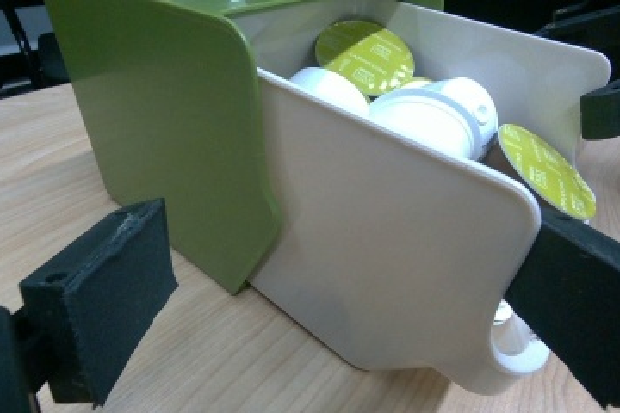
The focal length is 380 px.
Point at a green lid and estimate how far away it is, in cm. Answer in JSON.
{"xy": [362, 50], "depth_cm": 19.5}
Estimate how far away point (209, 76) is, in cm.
12.1
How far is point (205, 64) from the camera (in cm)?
11.9
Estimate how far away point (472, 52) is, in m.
0.19
